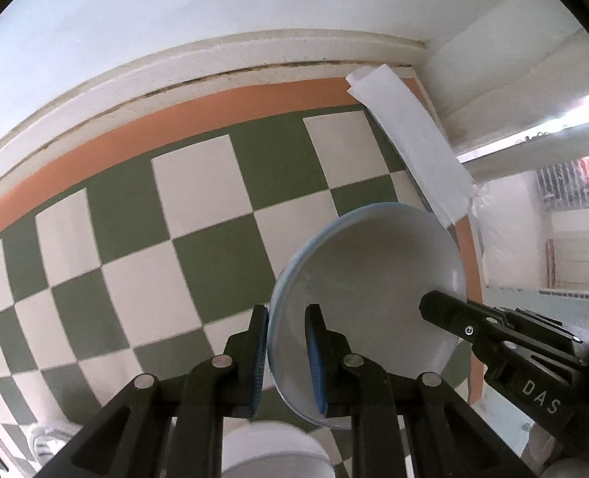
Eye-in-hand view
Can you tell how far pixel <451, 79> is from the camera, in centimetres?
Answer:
28.0 cm.
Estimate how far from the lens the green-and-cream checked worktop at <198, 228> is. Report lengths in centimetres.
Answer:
22.2 cm.
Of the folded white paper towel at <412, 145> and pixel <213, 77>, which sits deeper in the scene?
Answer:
The folded white paper towel at <412, 145>.
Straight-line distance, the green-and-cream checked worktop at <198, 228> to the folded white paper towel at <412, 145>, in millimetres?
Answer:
256 mm.
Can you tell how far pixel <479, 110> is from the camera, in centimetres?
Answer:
26.5 cm.
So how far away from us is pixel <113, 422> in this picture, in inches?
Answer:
1.7 in.
